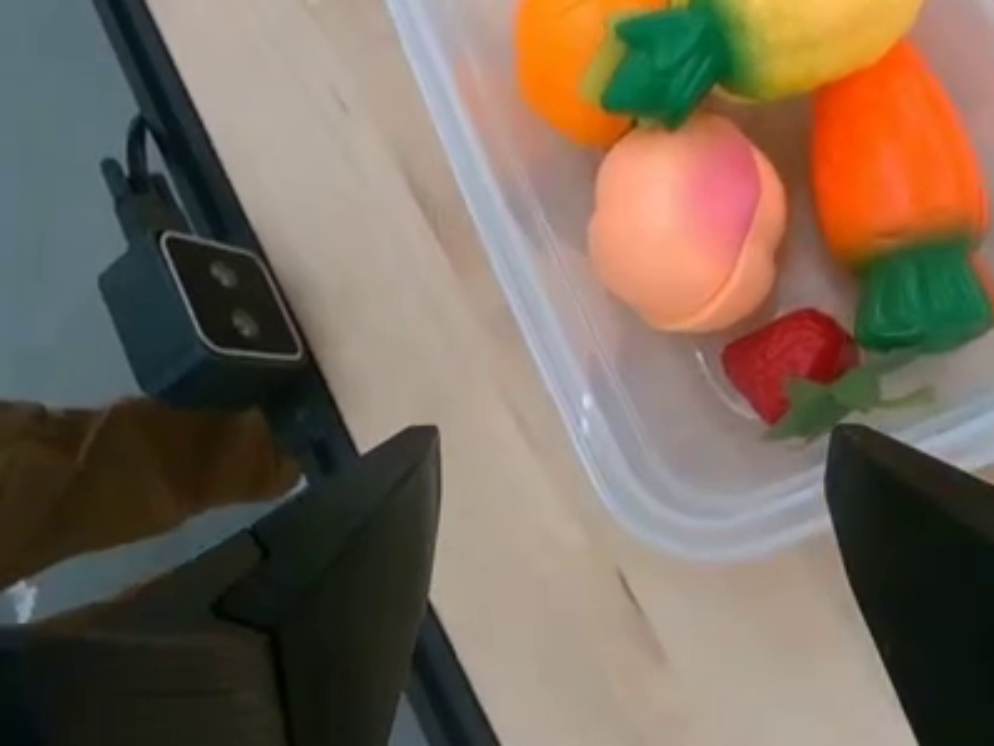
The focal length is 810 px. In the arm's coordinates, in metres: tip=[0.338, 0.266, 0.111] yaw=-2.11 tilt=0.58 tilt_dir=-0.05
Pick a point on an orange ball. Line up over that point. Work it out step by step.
Orange ball: at (582, 16)
Going straight down, the gripper lands at: (740, 446)
Offset right in the picture ≈ -0.032 m
Offset up in the picture ≈ 0.109 m
Picture right, in the arm's axes = (cos(yaw), sin(yaw)) = (cos(-2.11), sin(-2.11)) = (-0.513, -0.858)
Picture up, in the arm's axes = (-sin(yaw), cos(yaw)) = (0.858, -0.513)
Move = offset right × picture right + offset up × picture up = -0.032 × (-0.513, -0.858) + 0.109 × (0.858, -0.513) = (0.110, -0.028) m
Target = tip + move = (0.338, 0.266) + (0.110, -0.028) = (0.448, 0.238) m
Distance to move = √(0.110² + (-0.028)²) = 0.114 m
Lined up before the move (within 0.02 m)? 0.114 ≥ 0.02, so no
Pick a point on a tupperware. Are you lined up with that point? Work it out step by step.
Tupperware: at (464, 148)
Going straight down, the gripper lands at: (740, 446)
Offset right in the picture ≈ -0.051 m
Offset up in the picture ≈ 0.066 m
Picture right, in the arm's axes = (cos(yaw), sin(yaw)) = (cos(-2.11), sin(-2.11)) = (-0.513, -0.858)
Picture up, in the arm's axes = (-sin(yaw), cos(yaw)) = (0.858, -0.513)
Move = offset right × picture right + offset up × picture up = -0.051 × (-0.513, -0.858) + 0.066 × (0.858, -0.513) = (0.083, 0.010) m
Target = tip + move = (0.338, 0.266) + (0.083, 0.010) = (0.421, 0.276) m
Distance to move = √(0.083² + 0.010²) = 0.084 m
Lined up (within 0.02 m)? 0.084 ≥ 0.02, so no
